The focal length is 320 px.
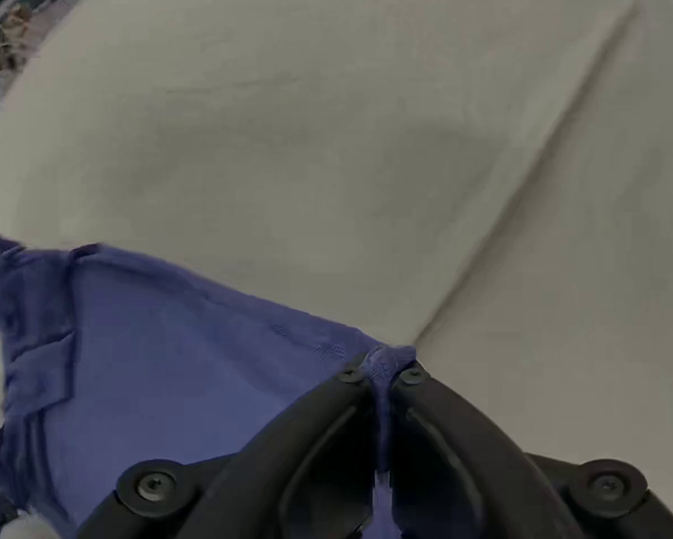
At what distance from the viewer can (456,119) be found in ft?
0.721

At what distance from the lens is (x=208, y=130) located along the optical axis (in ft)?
0.876

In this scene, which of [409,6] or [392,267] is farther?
[409,6]

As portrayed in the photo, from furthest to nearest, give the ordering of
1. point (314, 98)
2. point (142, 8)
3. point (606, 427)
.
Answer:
1. point (142, 8)
2. point (314, 98)
3. point (606, 427)

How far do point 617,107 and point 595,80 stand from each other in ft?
0.121

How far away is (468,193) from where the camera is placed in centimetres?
20.4

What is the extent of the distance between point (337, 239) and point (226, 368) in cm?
12.4

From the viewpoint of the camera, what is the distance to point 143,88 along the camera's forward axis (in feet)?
1.034

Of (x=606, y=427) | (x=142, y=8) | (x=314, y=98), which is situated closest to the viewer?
(x=606, y=427)

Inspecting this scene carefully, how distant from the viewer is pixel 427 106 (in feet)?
0.747

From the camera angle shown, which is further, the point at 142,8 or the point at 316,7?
the point at 142,8

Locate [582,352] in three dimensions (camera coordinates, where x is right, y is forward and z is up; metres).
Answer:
(0.157, 0.163, -0.062)

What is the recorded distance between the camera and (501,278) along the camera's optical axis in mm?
187

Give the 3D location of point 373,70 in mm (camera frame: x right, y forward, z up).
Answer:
(29, 247, 178)

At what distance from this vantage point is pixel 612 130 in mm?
188

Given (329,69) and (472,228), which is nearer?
(472,228)

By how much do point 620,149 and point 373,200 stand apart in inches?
8.88

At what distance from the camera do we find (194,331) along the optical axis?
0.767 ft

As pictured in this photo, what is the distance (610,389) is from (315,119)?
0.306 meters

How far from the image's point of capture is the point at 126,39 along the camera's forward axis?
382mm

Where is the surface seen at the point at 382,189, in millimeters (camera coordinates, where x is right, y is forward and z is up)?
(32, 218, 56)

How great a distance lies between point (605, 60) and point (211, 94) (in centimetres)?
43.4

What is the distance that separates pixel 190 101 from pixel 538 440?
42.1 cm
